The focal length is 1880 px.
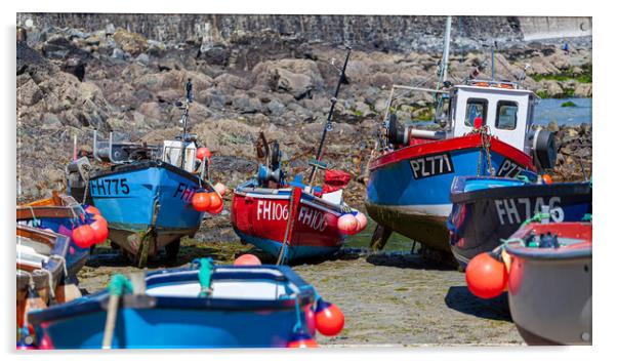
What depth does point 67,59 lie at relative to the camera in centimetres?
2042

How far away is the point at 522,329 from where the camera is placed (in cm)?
1198

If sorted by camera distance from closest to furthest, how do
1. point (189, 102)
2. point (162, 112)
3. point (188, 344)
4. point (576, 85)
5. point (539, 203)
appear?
point (188, 344), point (539, 203), point (576, 85), point (189, 102), point (162, 112)

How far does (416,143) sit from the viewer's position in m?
20.9

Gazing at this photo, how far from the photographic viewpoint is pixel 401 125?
69.4ft

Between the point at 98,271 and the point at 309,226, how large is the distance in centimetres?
273

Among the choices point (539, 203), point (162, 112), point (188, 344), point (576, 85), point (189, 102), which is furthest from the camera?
point (162, 112)

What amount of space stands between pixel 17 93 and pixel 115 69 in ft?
31.3

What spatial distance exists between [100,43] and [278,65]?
33.1 feet

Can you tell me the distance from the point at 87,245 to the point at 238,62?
13249mm

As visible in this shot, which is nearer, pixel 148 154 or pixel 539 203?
pixel 539 203

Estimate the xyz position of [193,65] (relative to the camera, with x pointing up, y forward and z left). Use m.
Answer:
(1.58, 25.44, 1.56)

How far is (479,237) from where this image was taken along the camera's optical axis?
14.9 meters

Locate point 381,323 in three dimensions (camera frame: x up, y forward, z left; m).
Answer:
(-1.13, 14.88, -0.58)

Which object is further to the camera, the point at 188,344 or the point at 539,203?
the point at 539,203

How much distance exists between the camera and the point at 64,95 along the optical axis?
21.1 meters

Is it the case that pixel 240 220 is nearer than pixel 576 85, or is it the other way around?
pixel 576 85

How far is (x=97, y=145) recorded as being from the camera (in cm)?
2112

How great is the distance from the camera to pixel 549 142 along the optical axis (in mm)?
19125

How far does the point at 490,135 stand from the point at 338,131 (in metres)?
12.0

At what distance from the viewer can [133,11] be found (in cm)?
1413

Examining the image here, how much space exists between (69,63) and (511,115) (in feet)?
17.2

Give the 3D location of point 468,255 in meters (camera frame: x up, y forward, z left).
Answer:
(-0.61, 15.46, -1.32)
